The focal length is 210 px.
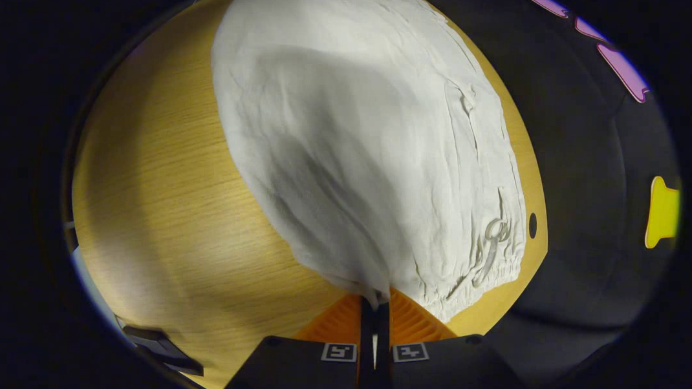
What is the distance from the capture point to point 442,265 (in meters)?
0.15

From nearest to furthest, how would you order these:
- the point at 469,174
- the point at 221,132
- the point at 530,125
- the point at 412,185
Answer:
the point at 221,132 → the point at 412,185 → the point at 469,174 → the point at 530,125

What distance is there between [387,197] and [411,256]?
53 millimetres

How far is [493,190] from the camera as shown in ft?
0.65

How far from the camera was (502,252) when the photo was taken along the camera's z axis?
18.7cm

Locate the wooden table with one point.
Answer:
[162,219]

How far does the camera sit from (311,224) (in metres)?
0.12

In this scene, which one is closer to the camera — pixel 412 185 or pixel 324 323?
pixel 324 323

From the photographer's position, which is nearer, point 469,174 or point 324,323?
point 324,323

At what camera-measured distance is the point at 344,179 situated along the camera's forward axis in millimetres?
128

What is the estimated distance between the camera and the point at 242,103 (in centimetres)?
10.7

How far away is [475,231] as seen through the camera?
0.562 feet

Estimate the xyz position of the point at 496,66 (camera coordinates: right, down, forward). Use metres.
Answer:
(0.333, -0.346, 0.294)

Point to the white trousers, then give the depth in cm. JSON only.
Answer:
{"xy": [356, 148], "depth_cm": 13.4}

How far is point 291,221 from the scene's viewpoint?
0.12 metres

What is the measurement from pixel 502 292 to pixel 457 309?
0.355 feet

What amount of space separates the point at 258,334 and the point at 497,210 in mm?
268

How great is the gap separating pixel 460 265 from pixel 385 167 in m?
0.12

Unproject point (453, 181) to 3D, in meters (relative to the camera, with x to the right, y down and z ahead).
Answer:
(0.094, -0.014, 0.166)
